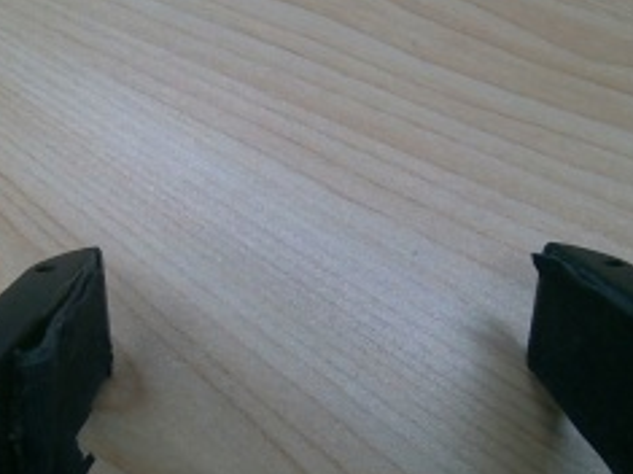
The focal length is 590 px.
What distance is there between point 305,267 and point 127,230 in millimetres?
37

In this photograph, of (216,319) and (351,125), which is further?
(351,125)

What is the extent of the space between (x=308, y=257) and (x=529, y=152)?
55 millimetres

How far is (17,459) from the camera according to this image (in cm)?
6.1

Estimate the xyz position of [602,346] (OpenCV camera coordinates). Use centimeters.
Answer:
(3.6, 1.4, 7.7)

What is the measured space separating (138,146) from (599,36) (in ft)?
0.38

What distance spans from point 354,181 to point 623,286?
6.0cm

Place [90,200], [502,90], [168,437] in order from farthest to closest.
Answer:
1. [502,90]
2. [90,200]
3. [168,437]

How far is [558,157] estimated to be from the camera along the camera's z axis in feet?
0.43

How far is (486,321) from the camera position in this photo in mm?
112

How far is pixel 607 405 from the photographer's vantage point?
7.6cm

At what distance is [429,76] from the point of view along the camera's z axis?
14.0cm

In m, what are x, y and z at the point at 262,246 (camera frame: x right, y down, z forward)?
(-0.011, 0.002, 0.116)

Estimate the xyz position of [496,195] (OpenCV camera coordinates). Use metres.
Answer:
(0.037, -0.009, 0.125)

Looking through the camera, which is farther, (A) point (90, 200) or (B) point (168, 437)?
(A) point (90, 200)

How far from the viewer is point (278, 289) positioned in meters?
0.11

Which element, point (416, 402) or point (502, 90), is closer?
point (416, 402)

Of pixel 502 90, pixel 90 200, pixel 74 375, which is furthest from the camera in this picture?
pixel 502 90

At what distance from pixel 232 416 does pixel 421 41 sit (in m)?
0.10

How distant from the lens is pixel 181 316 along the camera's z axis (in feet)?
0.36

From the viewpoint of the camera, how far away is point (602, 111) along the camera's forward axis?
0.14 meters

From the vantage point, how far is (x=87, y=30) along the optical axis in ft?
0.47

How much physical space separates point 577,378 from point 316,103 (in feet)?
0.26
